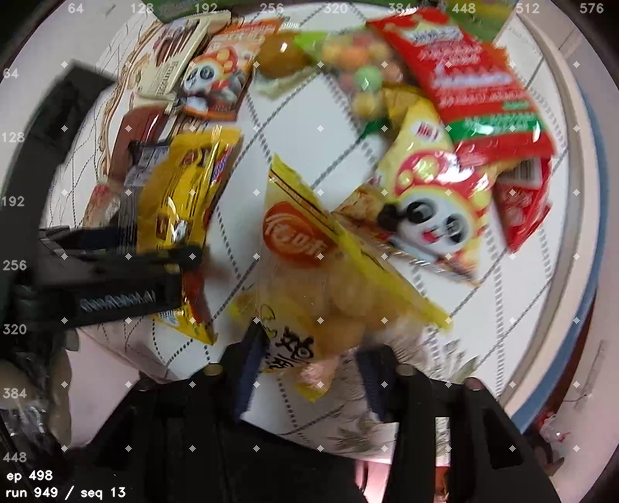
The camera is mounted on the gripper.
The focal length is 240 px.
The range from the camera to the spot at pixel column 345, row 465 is 130 millimeters.
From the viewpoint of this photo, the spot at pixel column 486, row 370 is 108 millimeters away.
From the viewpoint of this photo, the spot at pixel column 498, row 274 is 101 millimeters away.
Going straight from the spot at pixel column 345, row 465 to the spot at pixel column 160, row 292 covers 174 millimeters.
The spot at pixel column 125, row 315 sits 67 millimeters from the camera.
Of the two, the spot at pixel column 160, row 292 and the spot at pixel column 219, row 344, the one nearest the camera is the spot at pixel column 160, row 292.
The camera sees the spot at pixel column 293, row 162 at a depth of 119 millimeters.
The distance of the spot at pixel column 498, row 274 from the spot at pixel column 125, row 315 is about 176 millimeters.
